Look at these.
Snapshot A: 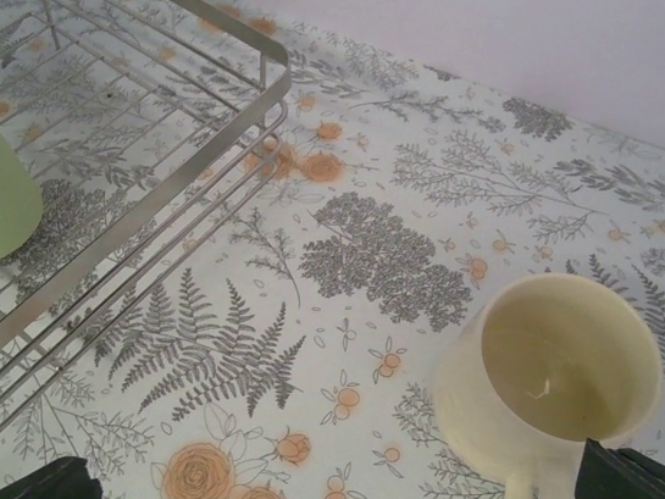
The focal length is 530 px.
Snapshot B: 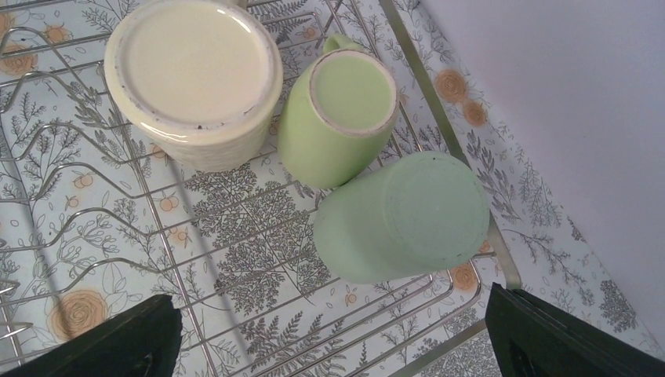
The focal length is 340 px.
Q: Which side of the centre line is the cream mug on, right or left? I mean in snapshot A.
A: Right.
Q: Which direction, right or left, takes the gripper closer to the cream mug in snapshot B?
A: Left.
